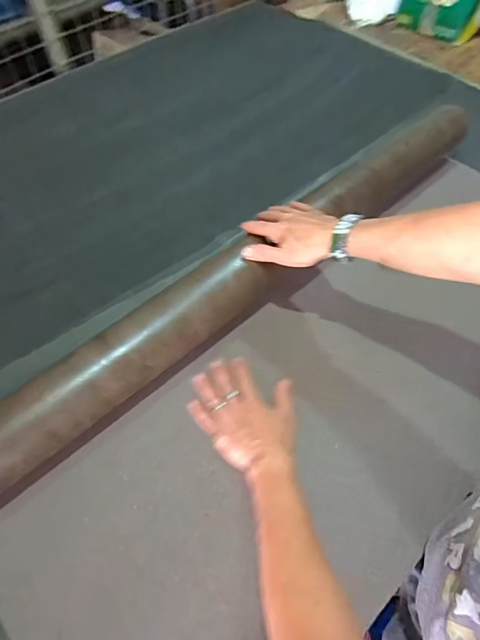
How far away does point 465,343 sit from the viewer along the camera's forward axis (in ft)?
2.009

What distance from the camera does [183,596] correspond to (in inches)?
15.76

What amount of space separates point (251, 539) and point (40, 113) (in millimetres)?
1073

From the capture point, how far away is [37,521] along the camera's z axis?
44.1 cm

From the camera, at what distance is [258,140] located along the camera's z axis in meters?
0.995

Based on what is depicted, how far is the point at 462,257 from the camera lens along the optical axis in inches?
16.27

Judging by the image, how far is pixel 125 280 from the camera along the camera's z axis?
2.558ft

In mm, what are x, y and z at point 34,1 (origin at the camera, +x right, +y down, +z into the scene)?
(-506, -760, 1012)

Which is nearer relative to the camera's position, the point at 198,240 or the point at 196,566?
the point at 196,566

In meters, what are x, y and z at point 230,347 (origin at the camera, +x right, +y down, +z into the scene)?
(-0.017, 0.050, 0.590)

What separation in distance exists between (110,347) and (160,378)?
0.259 ft

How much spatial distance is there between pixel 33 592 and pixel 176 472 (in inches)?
8.28

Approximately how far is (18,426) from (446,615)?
0.481m

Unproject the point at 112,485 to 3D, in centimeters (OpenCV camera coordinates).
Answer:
(-17.1, 22.5, 47.7)

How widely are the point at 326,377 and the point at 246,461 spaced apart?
0.184 metres

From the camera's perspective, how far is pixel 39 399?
0.444 meters

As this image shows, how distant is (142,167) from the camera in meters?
0.866

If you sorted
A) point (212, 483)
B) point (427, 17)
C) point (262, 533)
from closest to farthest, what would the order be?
point (262, 533) < point (212, 483) < point (427, 17)

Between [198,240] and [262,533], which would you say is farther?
[198,240]

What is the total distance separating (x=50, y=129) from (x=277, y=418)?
914mm

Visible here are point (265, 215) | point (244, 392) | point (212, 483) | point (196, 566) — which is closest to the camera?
point (196, 566)

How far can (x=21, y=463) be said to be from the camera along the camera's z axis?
428 millimetres

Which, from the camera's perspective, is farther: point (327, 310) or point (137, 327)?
point (327, 310)
